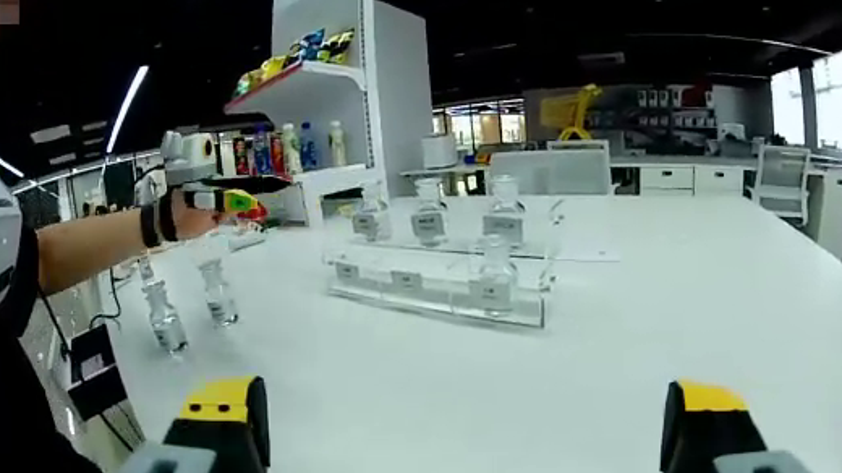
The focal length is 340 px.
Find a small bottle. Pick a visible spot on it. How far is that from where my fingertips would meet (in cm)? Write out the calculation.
Where the fingertips would meet: pixel (493, 360), depth: about 12.8 cm
Small bottle: pixel (371, 221), depth: about 50.5 cm
Forward = object depth - fingertip depth = 50.5 - 12.8 = 37.7 cm
Right of the fingertips: about -15.3 cm
Down from the fingertips: about -5.6 cm
Straight-line distance = sqrt(forward^2 + right^2 + down^2) = sqrt(37.7^2 + (-15.3)^2 + (-5.6)^2) = 41.1 cm
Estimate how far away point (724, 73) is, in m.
3.75
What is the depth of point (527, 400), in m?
0.25
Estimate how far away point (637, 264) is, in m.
0.49
